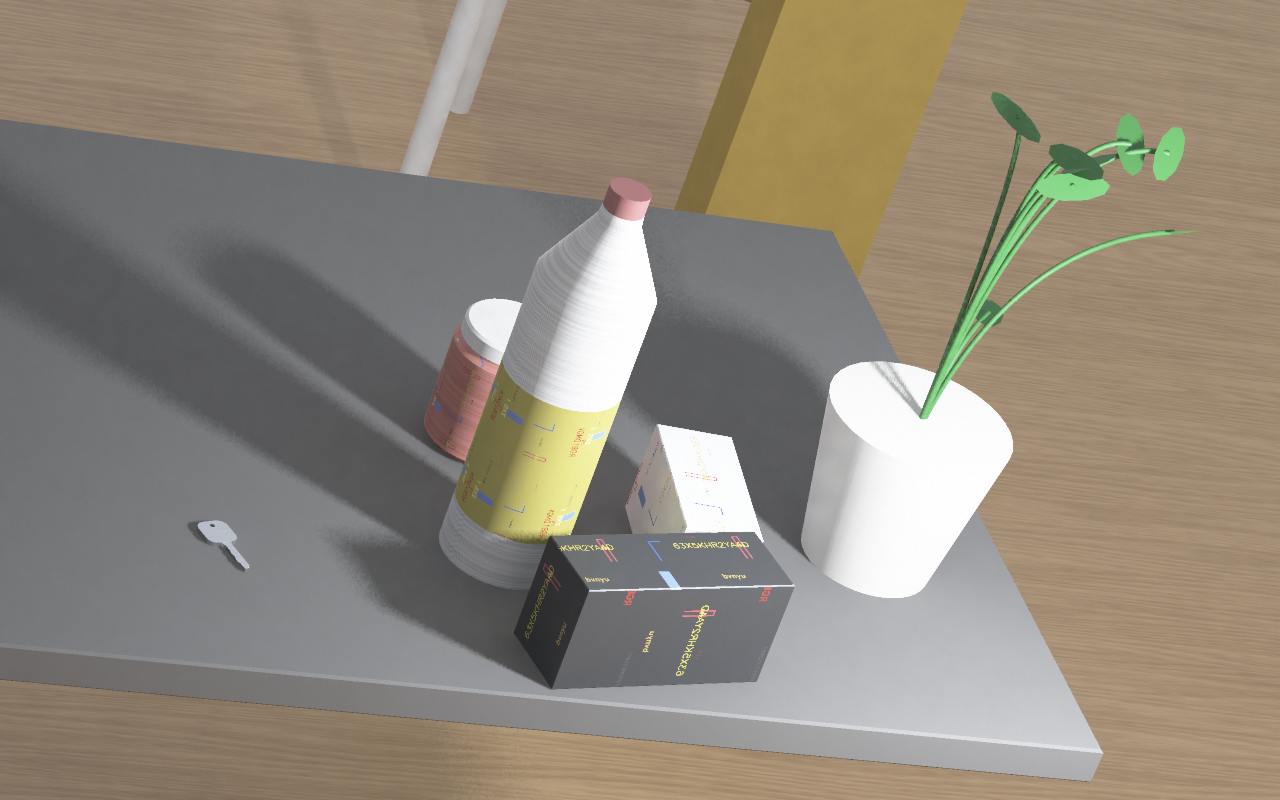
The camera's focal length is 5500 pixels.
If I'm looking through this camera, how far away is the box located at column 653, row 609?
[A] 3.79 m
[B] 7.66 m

A

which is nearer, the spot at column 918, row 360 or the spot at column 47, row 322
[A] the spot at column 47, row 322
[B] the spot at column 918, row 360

A

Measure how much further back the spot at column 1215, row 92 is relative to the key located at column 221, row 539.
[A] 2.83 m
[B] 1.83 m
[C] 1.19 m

A

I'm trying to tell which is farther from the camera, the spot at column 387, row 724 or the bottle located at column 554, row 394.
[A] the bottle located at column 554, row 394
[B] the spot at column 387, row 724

B

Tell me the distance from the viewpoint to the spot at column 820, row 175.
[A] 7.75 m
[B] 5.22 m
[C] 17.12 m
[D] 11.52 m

B

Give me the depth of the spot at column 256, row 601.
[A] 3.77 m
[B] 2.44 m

A

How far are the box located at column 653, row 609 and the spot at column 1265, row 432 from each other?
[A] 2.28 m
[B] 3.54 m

A

